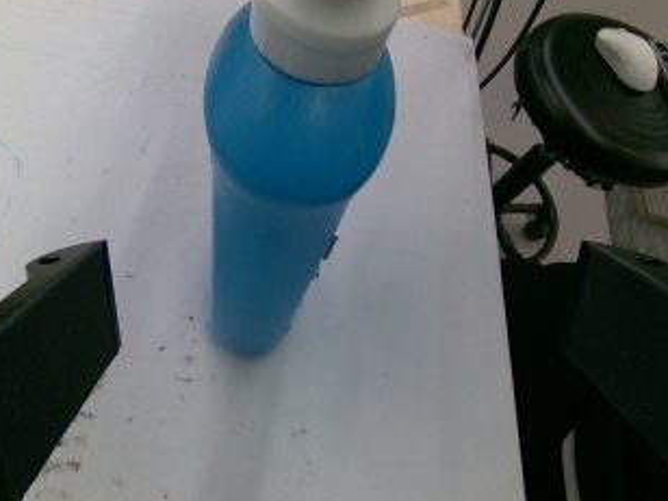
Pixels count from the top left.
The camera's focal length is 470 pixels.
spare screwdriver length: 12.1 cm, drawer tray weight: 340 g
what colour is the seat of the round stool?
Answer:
The stool's seat is black.
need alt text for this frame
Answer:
A bottle stands on a scuffed white tabletop between two dark gripper fingers, with a round stool behind.
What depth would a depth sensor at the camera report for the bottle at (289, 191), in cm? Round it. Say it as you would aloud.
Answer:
Eleven centimetres
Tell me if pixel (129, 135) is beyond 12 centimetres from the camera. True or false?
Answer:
True
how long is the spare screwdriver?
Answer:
The spare screwdriver is 12.1 cm long.
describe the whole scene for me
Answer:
A blue bottle with a white cap stands on a white tabletop that has dark specks and scuffs on it. Black gripper fingers show at the left and right edges. Past the table's edge there's a round black stool with a whitish object on its seat, plus some dark cables.
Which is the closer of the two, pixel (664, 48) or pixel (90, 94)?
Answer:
Pixel (90, 94)
